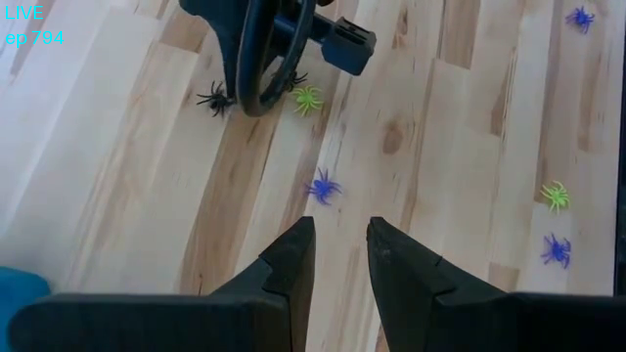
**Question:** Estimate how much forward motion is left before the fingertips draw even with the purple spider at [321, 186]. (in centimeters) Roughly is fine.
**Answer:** 17

